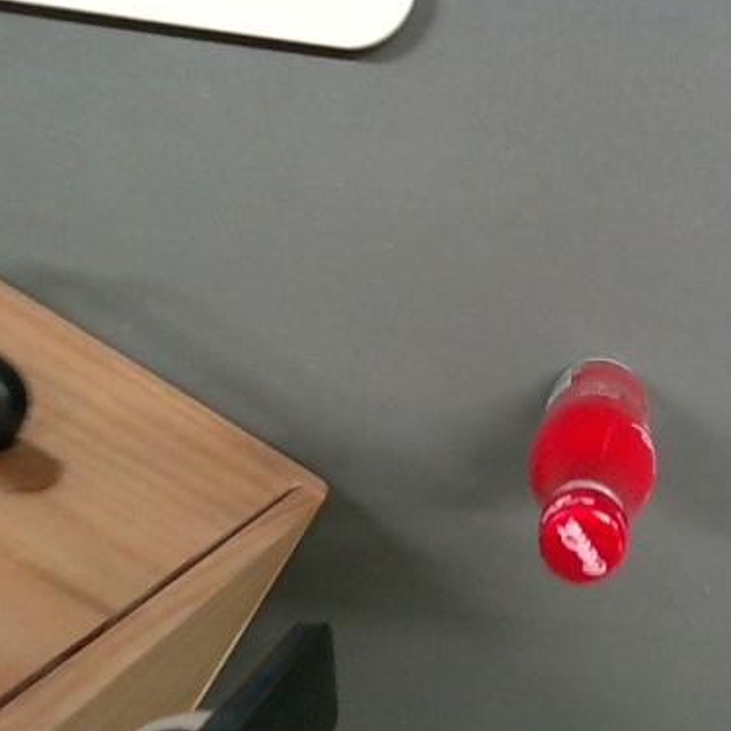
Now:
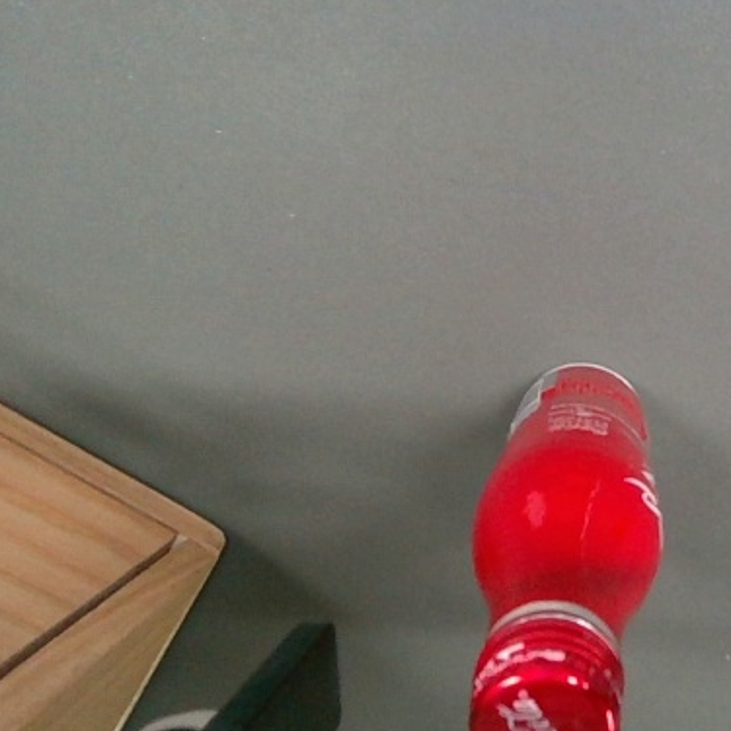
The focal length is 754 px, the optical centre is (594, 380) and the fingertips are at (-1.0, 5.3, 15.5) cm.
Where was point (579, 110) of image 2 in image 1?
[601, 172]
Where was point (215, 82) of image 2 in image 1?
[338, 150]
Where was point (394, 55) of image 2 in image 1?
[470, 132]
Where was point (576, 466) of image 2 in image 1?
[597, 415]
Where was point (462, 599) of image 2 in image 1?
[511, 540]
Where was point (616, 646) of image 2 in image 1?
[624, 510]
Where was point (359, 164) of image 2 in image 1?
[440, 210]
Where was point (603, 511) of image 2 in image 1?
[615, 440]
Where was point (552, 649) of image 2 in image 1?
[588, 498]
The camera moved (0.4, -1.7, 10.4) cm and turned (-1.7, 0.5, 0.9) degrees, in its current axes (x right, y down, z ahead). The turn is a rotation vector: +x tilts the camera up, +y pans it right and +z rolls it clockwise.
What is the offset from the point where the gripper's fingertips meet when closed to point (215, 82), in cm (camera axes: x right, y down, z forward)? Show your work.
In image 1: (338, 150)
Lens distortion: small
With the camera's turn undone = (338, 150) rotated by (1.7, -0.5, -0.9) degrees = (324, 129)
Shift in x = 324 - 215 = 109 px
Pixels from centre = 324 - 594 = -270 px
Depth = (focal length · move right - pixels from centre · move ahead) / shift = (754 · 0.4 - (-270) · 10.4) / 109 = (301.6 - (-2808)) / 109 = 3109.6 / 109 = 28.5 cm
Right of the camera ≈ -14.5 cm
Down from the camera ≈ -11.4 cm
From the fingertips = (right, down, depth) - fingertips = (-14.5, -11.4, 28.5) - (-1.0, 5.3, 15.5) = (-13.5, -16.7, 13.0) cm
Between the fingers? no
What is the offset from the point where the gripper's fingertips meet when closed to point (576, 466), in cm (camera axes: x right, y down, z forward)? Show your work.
In image 1: (597, 415)
Lens distortion: small
With the camera's turn undone = (597, 415) rotated by (1.7, -0.5, -0.9) degrees = (591, 393)
Shift in y = 393 - 466 = -73 px
Pixels from centre = 393 - 380 = 13 px
Depth = (focal length · move down - pixels from centre · move ahead) / shift = (754 · (-1.7) - 13 · 10.4) / (-73) = (-1281.8 - 135.2) / (-73) = -1417 / (-73) = 19.4 cm
Right of the camera = (x - centre x) · depth / focal length = (576 - 594) · 19.4 / 754 = -0.5 cm
Down from the camera = (y - centre y) · depth / focal length = (466 - 380) · 19.4 / 754 = 2.2 cm
From the fingertips = (right, down, depth) - fingertips = (-0.5, 2.2, 19.4) - (-1.0, 5.3, 15.5) = (0.5, -3.1, 3.9) cm
Between the fingers? no
